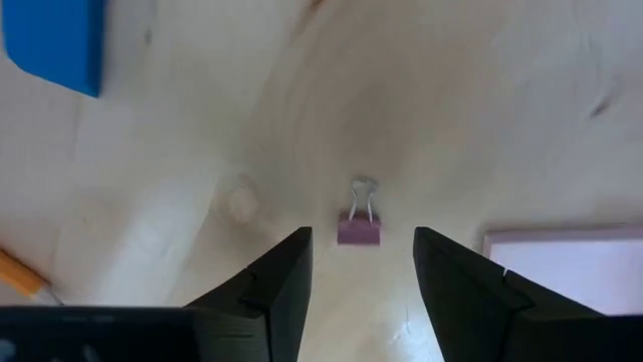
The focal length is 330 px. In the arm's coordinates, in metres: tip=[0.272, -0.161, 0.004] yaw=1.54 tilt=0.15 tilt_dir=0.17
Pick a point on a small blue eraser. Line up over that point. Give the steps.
Small blue eraser: at (52, 29)
Going straight down, the gripper lands at: (351, 223)
Error right in the image ≈ -0.079 m
Error up in the image ≈ 0.065 m
Image right, in the arm's axes = (cos(yaw), sin(yaw)) = (cos(1.54), sin(1.54)) = (0.031, 1.000)
Image up, in the arm's axes = (-sin(yaw), cos(yaw)) = (-1.000, 0.031)
Move = error right · image right + error up · image up = -0.079 · (0.031, 1.000) + 0.065 · (-1.000, 0.031) = (-0.067, -0.077) m
Goal = tip + move = (0.272, -0.161) + (-0.067, -0.077) = (0.205, -0.238) m
Distance to move = √((-0.067)² + (-0.077)²) = 0.102 m
Lined up already (within 0.02 m)? 0.102 ≥ 0.02, so no
